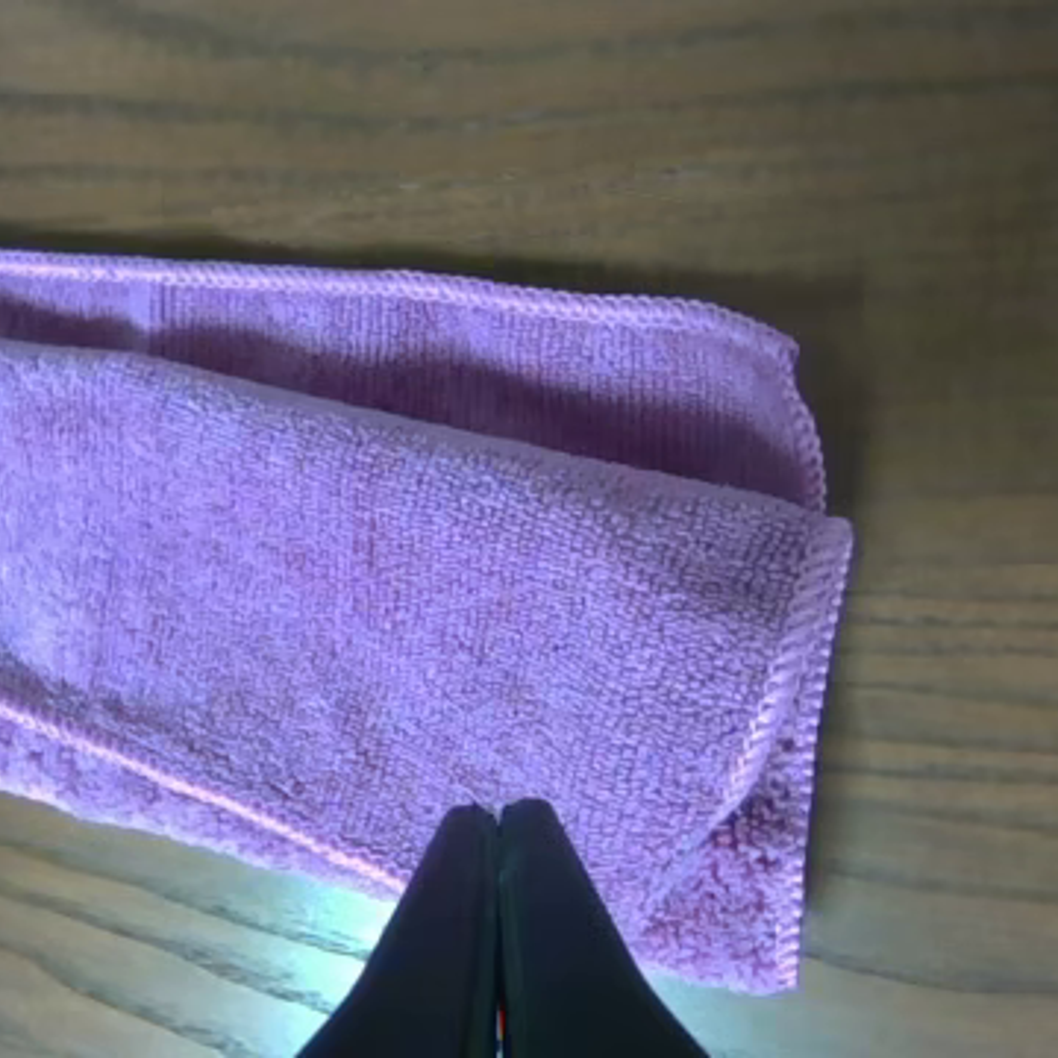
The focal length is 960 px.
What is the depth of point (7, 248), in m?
0.212
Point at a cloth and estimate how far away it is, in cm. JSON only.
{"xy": [268, 556], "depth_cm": 17.4}
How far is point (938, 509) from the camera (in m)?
0.158
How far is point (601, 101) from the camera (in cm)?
17.1
